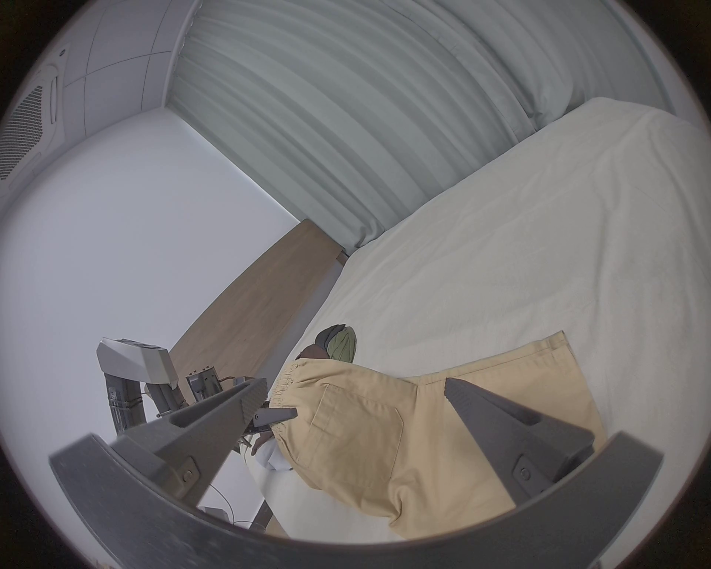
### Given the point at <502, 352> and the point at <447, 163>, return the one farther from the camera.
The point at <447, 163>

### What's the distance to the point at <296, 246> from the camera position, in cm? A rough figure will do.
129 cm

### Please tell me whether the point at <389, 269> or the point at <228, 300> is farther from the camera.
The point at <228, 300>

